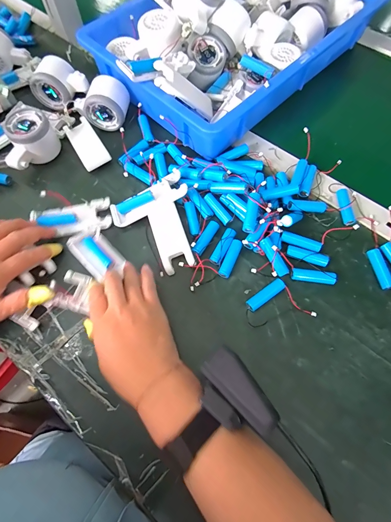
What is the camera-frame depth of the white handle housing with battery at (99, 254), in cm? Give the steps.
Edges: (82, 233), (121, 275)
Actual size across the view ≈ 7.3 cm
Size in pixels = √((121 - 82)² + (275 - 233)²) = 57 px
Focal length ≈ 290 px
Distance from the camera = focal length × actual size / size in pixels = 290 × 7.3 / 57 = 37.1 cm
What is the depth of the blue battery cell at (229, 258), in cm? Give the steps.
Edges: (239, 240), (222, 277)
Actual size across the view ≈ 5.2 cm
Size in pixels = √((239 - 222)² + (277 - 240)²) = 41 px
Distance from the camera = focal length × actual size / size in pixels = 290 × 5.2 / 41 = 36.8 cm
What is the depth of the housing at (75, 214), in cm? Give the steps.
Edges: (29, 219), (110, 205)
Actual size across the view ≈ 11.0 cm
Size in pixels = √((110 - 29)² + (219 - 205)²) = 82 px
Distance from the camera = focal length × actual size / size in pixels = 290 × 11.0 / 82 = 38.9 cm
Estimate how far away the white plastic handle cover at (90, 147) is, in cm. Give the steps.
Edges: (80, 117), (106, 163)
Actual size across the view ≈ 8.0 cm
Size in pixels = √((106 - 80)² + (163 - 117)²) = 53 px
Distance from the camera = focal length × actual size / size in pixels = 290 × 8.0 / 53 = 43.8 cm
